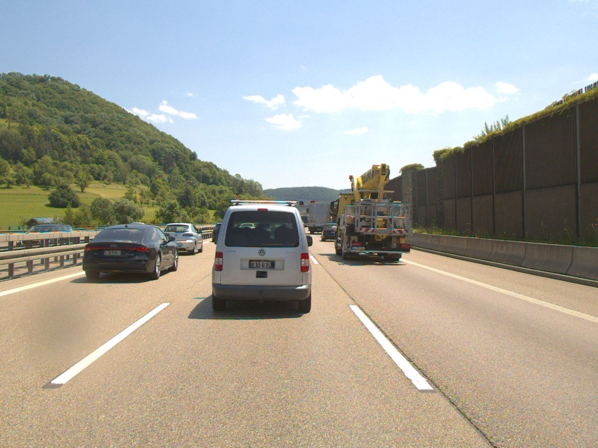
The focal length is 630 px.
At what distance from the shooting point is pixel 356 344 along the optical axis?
8.20 meters

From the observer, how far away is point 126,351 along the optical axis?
7.41m

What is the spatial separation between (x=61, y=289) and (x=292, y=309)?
6418 millimetres

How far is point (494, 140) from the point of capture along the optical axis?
102 feet

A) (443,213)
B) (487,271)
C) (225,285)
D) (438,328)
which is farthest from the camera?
(443,213)

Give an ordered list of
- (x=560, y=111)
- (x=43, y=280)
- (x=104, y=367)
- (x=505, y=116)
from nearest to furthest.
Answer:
(x=104, y=367) → (x=43, y=280) → (x=560, y=111) → (x=505, y=116)

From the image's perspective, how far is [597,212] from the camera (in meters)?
21.0

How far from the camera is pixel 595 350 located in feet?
25.8

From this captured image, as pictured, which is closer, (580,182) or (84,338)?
(84,338)

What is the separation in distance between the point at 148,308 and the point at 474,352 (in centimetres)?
599

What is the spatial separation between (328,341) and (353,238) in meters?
17.8

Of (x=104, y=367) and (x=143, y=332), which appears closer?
(x=104, y=367)

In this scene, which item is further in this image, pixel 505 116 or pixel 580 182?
pixel 505 116

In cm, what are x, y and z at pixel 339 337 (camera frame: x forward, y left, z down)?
(862, -55, 148)

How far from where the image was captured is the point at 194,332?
8.84 m

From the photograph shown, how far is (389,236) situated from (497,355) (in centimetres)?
1838

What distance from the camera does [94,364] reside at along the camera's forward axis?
6.84 meters

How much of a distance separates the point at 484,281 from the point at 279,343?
10616 millimetres

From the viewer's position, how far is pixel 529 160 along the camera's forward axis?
87.2 feet

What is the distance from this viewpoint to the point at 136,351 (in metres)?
7.58

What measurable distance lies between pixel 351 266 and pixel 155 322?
518 inches

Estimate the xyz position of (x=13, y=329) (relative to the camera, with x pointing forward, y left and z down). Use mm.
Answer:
(8940, 4101, 1438)

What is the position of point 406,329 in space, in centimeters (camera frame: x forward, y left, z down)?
(919, -157, 148)
